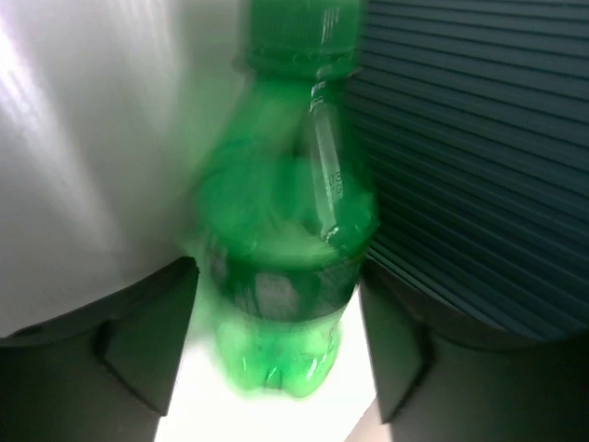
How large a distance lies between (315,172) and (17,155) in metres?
0.075

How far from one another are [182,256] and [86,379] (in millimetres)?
75

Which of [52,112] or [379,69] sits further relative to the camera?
[379,69]

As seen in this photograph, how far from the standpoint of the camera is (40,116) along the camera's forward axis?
86 millimetres

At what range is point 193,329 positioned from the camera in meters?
0.174

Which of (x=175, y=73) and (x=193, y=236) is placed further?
(x=193, y=236)

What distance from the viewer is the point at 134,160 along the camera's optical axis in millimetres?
110

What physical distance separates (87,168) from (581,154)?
137 millimetres

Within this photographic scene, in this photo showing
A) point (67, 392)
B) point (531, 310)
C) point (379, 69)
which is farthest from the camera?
point (379, 69)

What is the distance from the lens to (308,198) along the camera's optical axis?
10.4 centimetres

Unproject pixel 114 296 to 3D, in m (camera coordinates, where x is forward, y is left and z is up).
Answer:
(0.098, 0.049, -0.021)

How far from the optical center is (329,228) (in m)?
0.107

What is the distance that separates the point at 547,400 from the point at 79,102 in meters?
0.110

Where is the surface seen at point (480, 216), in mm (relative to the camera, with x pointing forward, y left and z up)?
(119, -60, 1)

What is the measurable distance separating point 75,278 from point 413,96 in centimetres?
13.0

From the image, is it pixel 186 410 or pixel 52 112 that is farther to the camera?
pixel 186 410

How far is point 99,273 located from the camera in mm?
119

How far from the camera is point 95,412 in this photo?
0.238 feet

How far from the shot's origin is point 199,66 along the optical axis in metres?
0.112

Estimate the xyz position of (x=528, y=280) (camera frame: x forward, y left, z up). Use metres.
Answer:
(0.112, -0.072, -0.018)

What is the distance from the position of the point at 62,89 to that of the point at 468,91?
4.72 inches

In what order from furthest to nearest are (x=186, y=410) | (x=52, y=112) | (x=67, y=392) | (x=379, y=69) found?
(x=186, y=410) > (x=379, y=69) > (x=52, y=112) > (x=67, y=392)

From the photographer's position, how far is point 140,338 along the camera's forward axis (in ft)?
0.303
